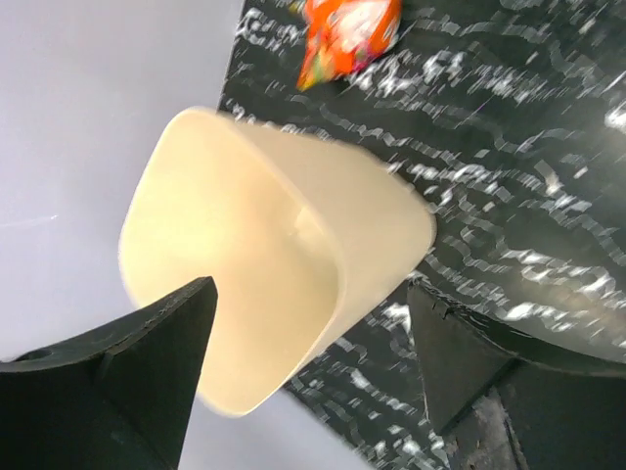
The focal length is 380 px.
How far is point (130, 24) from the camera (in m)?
0.464
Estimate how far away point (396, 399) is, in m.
0.523
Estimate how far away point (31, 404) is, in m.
0.061
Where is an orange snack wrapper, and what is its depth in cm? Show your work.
Pixel: (350, 33)
Edges: (306, 45), (393, 45)
Size in pixels = 393 - 306 = 87 px
Actual size ≈ 10.8 cm
Distance = focal length * actual size / size in pixels = 380 * 10.8 / 87 = 47.2 cm
